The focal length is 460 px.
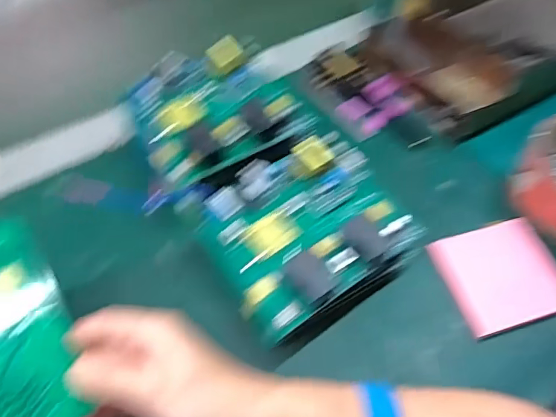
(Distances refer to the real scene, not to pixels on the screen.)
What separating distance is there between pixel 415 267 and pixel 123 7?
60.4cm

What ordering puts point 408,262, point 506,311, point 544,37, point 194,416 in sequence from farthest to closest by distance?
point 544,37
point 408,262
point 506,311
point 194,416

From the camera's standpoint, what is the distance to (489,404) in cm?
23.9

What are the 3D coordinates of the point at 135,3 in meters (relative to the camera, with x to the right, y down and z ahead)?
(-0.213, -0.309, 0.725)

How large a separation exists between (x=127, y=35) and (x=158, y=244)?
48.0cm

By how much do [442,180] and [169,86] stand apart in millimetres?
262

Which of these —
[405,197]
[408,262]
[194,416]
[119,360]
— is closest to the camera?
[194,416]

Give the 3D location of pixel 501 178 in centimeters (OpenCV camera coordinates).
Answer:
(22.1, -2.8, 43.5)

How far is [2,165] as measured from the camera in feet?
1.456

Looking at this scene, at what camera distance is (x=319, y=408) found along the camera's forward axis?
0.784 feet

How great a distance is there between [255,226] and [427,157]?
0.206 m

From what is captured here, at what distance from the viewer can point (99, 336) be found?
25.3cm

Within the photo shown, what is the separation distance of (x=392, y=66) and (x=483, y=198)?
0.547 feet

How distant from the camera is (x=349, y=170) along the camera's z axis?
35.4 centimetres

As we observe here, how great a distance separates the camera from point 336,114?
18.63 inches

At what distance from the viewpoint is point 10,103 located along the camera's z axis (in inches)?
27.56

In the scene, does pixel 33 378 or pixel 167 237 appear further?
pixel 167 237

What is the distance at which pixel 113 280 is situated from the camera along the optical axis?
0.363 metres

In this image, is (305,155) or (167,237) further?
(167,237)

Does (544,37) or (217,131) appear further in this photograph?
(544,37)

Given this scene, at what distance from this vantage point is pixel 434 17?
46.6 cm

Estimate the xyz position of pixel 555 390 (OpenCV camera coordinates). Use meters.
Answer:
(0.195, 0.128, 0.301)

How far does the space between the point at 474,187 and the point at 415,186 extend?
0.060 meters
